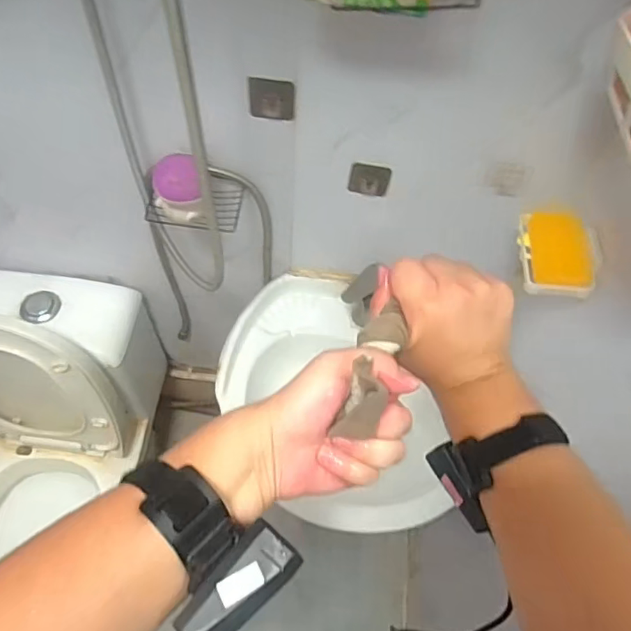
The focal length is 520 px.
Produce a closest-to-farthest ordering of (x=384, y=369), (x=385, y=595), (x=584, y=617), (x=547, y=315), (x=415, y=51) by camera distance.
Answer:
1. (x=584, y=617)
2. (x=384, y=369)
3. (x=415, y=51)
4. (x=547, y=315)
5. (x=385, y=595)

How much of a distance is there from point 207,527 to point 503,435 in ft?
0.669

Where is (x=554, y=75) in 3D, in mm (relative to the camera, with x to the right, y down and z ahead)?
(264, -266, 562)

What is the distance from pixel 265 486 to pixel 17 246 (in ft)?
2.936

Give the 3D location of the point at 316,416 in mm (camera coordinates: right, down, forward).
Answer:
(1, 64, 334)

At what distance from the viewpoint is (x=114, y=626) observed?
0.891ft

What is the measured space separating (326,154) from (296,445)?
0.488 m

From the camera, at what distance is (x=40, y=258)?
1.028 m

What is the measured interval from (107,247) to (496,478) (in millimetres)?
849

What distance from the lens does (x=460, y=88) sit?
0.610m

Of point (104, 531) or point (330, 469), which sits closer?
point (104, 531)

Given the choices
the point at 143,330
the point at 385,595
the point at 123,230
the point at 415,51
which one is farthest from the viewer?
the point at 385,595

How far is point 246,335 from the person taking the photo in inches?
36.55

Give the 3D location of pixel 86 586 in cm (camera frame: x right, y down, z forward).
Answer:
(-11.3, 13.3, 26.2)

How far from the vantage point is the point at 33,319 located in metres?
0.996

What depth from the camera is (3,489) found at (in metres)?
1.166

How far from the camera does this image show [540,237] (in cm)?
67.3

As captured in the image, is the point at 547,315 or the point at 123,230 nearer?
the point at 547,315

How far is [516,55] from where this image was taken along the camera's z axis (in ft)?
1.823

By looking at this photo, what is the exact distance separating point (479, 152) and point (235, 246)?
41.9cm

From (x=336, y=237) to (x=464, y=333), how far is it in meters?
0.498

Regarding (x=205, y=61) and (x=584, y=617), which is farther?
(x=205, y=61)

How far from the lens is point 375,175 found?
729 millimetres
